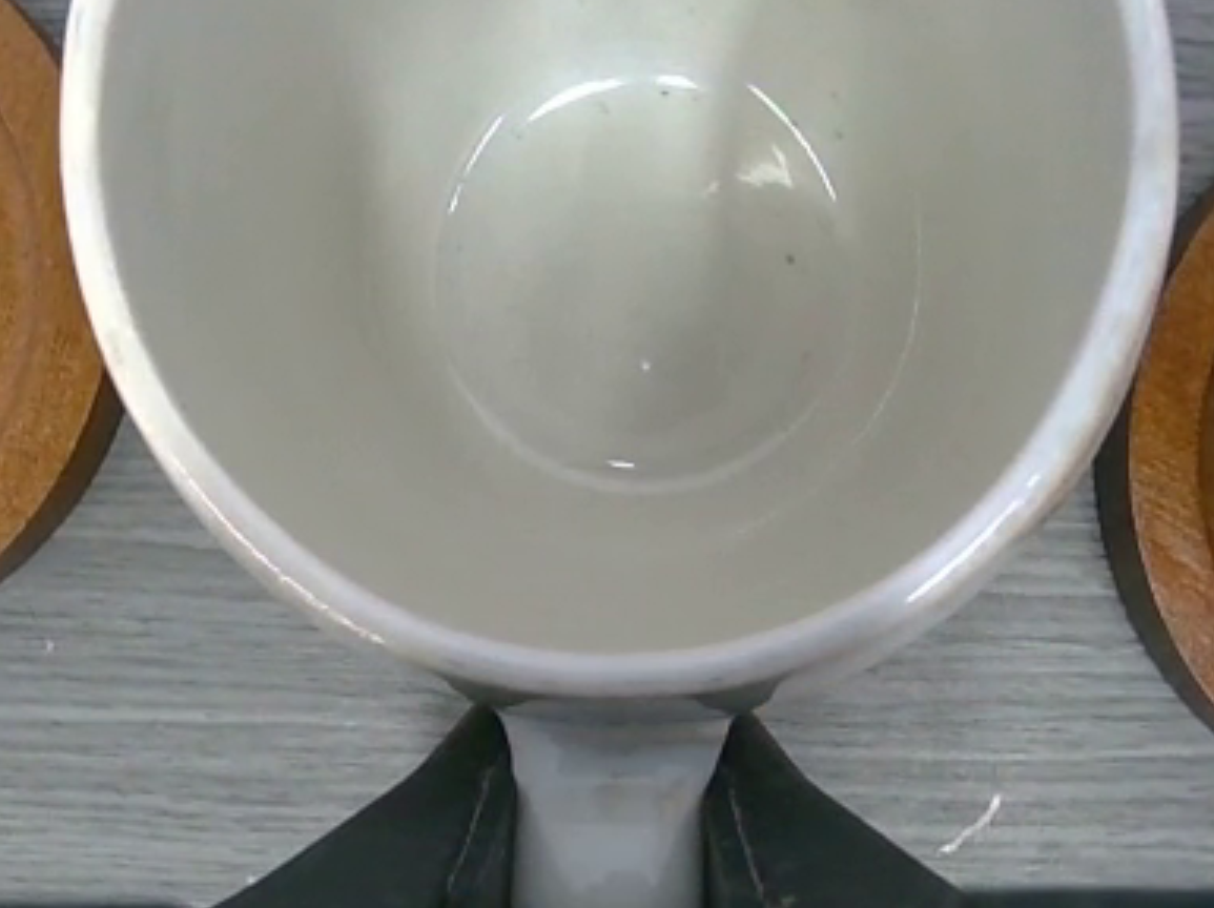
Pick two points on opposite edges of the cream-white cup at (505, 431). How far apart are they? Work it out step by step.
Physical size ≈ 7.1 cm
Edge pixels: (143, 431), (1102, 431)
Apparent size = 1102 - 143 = 959 px
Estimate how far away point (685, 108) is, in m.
0.16
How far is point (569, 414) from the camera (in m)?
0.17
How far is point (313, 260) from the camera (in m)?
0.13
